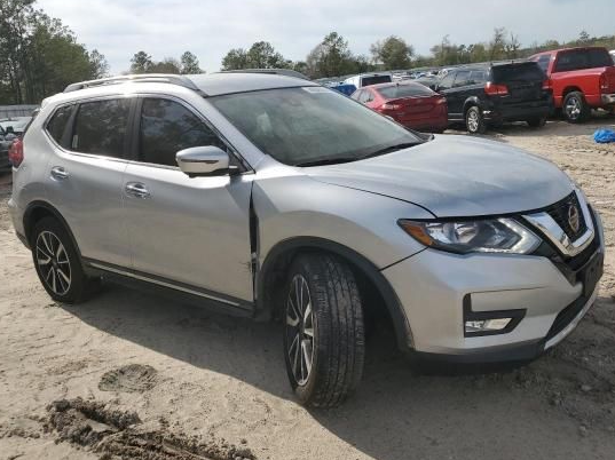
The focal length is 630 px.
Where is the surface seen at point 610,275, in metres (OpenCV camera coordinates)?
(2.36, 0.35, 4.94)

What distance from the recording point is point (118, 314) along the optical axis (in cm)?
496

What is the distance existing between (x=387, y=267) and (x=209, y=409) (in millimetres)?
1319

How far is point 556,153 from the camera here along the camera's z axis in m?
11.4

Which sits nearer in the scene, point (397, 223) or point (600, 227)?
point (397, 223)

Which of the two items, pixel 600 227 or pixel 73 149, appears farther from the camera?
pixel 73 149

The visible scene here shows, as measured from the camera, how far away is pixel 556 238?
2946 millimetres

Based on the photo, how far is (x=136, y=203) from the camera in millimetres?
4078

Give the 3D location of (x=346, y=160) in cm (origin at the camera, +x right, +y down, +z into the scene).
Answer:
(22, -39, 353)

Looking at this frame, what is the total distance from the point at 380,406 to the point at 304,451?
0.55m

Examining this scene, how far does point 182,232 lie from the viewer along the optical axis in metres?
3.80

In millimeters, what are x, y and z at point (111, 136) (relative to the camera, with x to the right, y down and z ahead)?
(-1386, -661, 4459)

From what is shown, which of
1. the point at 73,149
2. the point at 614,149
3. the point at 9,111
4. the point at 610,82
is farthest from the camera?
the point at 9,111

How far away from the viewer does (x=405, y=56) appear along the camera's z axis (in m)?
76.3

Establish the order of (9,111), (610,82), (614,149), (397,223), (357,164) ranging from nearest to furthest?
(397,223)
(357,164)
(614,149)
(610,82)
(9,111)

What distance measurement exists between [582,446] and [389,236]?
129 cm

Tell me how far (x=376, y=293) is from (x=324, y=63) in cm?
7282

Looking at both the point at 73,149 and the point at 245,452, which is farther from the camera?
the point at 73,149

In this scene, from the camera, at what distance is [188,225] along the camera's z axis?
3.75 meters

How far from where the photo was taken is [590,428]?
3007 mm

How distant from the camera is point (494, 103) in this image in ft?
49.4

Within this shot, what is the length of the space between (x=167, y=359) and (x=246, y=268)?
1009mm

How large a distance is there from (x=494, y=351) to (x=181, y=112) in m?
2.36
